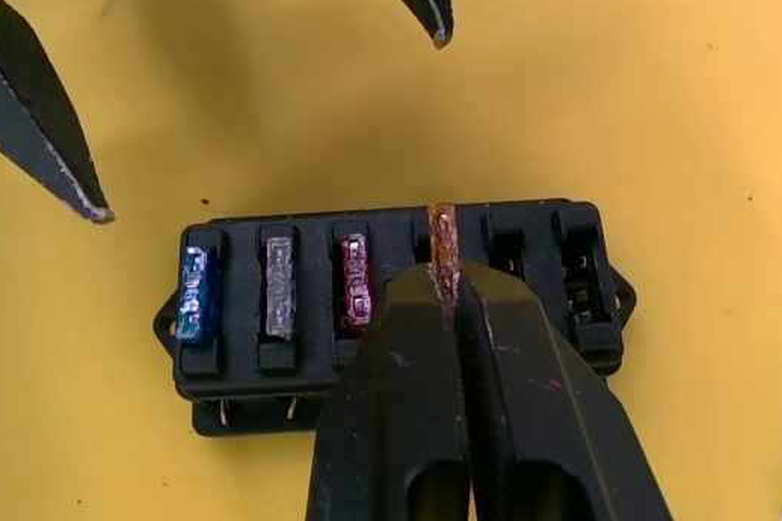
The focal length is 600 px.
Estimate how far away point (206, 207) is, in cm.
15.6
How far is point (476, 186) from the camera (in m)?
0.156
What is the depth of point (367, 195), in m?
0.156
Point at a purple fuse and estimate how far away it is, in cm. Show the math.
Pixel: (280, 278)
Endpoints: (280, 237), (280, 337)
Size in pixels = 337 - 237 = 100 px
True size ≈ 2.2 cm
Depth = focal length × true size / size in pixels = 600 × 2.2 / 100 = 13.2 cm
